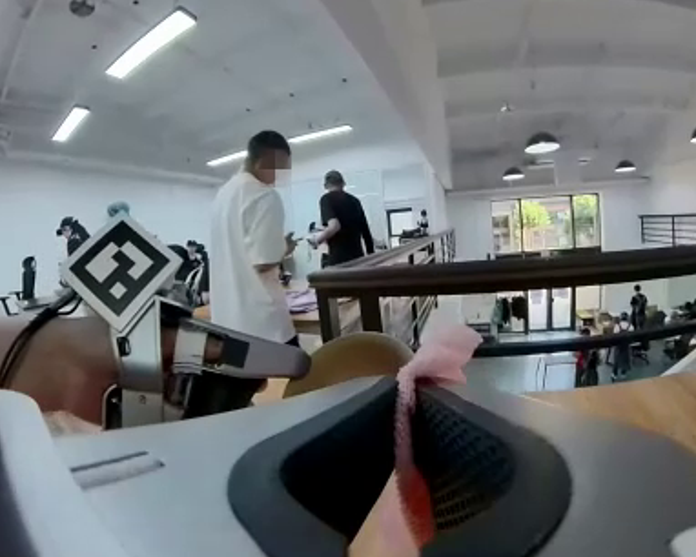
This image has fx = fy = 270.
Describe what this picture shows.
It shows a gripper's view of a bright, white-walled workspace, with a black-and-white square marker on the left, people standing beyond it, and a dark railing overlooking a lower floor with large windows.

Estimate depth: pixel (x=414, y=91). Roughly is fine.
1.8 m

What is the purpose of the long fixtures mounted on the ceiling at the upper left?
They are used to light up the room.

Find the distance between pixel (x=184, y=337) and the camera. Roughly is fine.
0.2 m

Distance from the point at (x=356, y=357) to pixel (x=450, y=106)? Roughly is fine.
6.0 m

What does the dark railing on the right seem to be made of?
It seems to be made of dark-painted metal.

